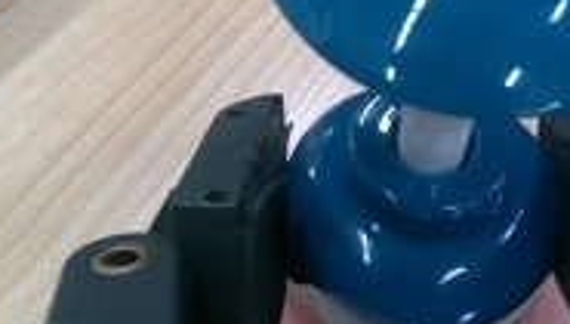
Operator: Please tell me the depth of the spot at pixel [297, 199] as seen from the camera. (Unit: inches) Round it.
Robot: ~4 in
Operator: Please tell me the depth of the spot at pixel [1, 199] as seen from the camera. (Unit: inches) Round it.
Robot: ~10 in
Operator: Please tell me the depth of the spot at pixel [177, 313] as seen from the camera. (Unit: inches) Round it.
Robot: ~3 in
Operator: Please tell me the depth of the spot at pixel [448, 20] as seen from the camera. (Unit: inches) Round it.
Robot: ~2 in
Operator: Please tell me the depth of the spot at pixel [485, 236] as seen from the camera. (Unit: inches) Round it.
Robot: ~3 in
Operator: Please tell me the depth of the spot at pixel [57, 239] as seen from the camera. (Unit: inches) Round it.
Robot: ~9 in
